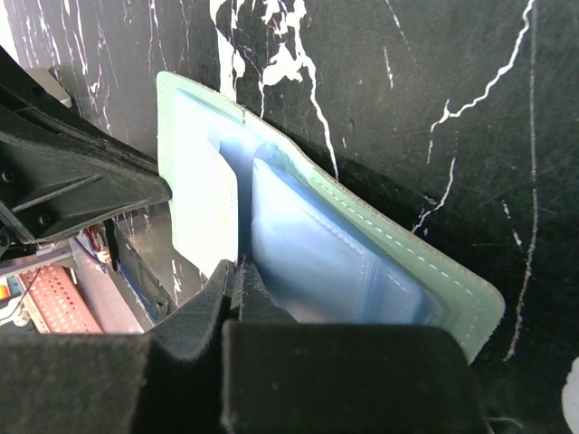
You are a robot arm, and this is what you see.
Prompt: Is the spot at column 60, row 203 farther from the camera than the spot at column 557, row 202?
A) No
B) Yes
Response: B)

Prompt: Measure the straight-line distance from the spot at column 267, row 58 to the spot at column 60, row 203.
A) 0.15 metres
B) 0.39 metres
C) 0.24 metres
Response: A)

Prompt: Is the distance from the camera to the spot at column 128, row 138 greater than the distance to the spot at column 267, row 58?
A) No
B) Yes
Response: B)

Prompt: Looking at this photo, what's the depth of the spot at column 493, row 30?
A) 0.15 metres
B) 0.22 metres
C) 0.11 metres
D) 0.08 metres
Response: D)

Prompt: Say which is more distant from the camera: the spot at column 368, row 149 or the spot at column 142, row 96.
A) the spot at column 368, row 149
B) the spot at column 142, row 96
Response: B)

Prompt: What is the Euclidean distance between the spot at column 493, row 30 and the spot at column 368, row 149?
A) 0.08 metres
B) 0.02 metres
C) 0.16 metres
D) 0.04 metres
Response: D)

